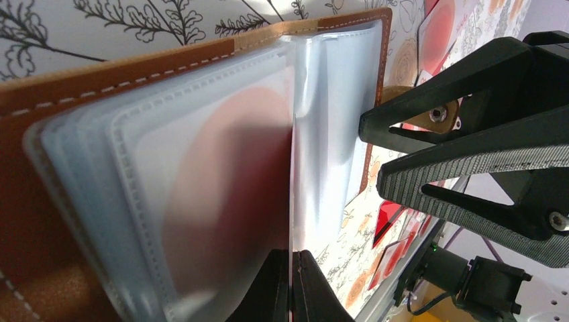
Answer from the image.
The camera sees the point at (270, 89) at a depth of 8.9 centimeters.
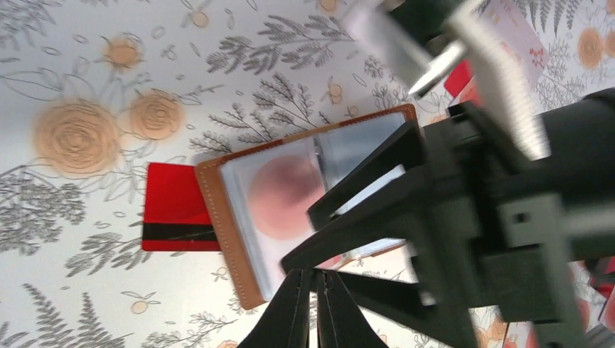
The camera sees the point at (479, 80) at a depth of 10.5 centimeters.
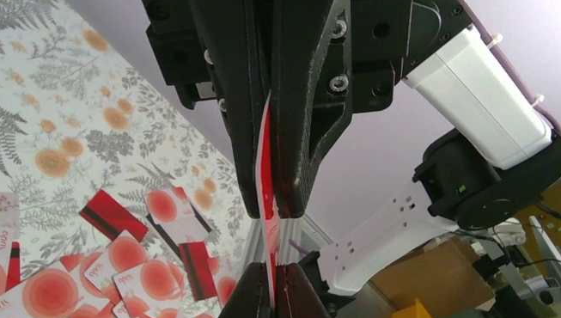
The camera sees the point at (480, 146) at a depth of 32.4 centimeters.
